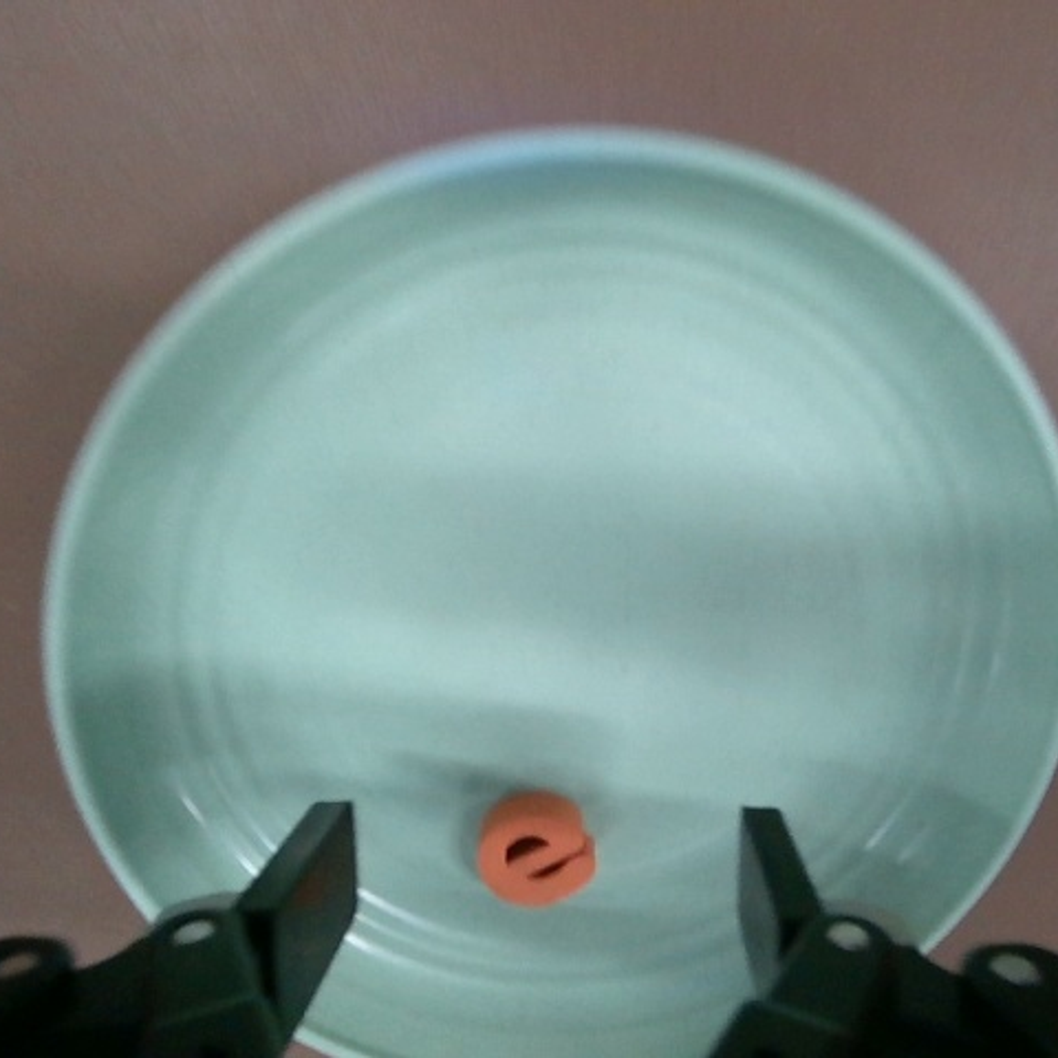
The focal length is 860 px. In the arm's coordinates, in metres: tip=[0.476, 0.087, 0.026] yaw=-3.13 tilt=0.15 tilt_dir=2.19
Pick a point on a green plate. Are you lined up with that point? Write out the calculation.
Green plate: at (587, 463)
Where the gripper would land: (549, 776)
Error right in the picture: about 0.010 m
Error up in the picture: about 0.070 m
Picture right, in the arm's axes = (cos(yaw), sin(yaw)) = (cos(-3.13), sin(-3.13)) = (-1.000, -0.012)
Picture up, in the arm's axes = (-sin(yaw), cos(yaw)) = (0.012, -1.000)
Move = error right * picture right + error up * picture up = 0.010 * (-1.000, -0.012) + 0.070 * (0.012, -1.000) = (-0.009, -0.070) m
Target = tip + move = (0.476, 0.087) + (-0.009, -0.070) = (0.467, 0.017) m
Length of the move = sqrt((-0.009)^2 + (-0.070)^2) = 0.071 m
Lined up (within 0.02 m)? 0.071 >= 0.02, so no
